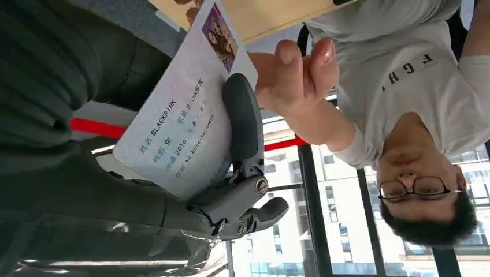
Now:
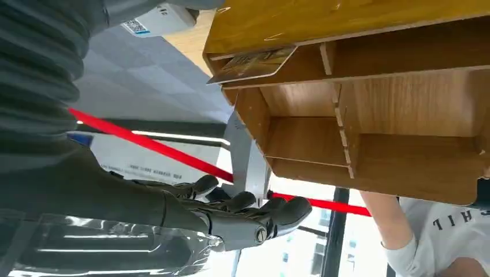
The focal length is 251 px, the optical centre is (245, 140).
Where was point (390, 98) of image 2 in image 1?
out of view
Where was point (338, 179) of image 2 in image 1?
out of view
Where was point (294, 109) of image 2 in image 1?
out of view
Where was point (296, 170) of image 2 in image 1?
out of view
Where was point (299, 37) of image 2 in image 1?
out of view
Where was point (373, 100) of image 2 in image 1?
out of view
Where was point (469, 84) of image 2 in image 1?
out of view
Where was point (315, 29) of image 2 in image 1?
out of view
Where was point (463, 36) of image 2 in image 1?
out of view
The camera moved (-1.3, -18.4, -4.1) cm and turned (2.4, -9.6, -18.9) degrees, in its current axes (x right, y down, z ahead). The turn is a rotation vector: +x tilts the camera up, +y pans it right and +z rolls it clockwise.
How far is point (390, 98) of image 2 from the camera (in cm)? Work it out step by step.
In image 1: out of view, so can't triangulate
Depth by eye ≈ 21.9 cm
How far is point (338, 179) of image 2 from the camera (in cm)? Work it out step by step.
In image 1: out of view, so can't triangulate
Depth by eye ≈ 26.3 cm
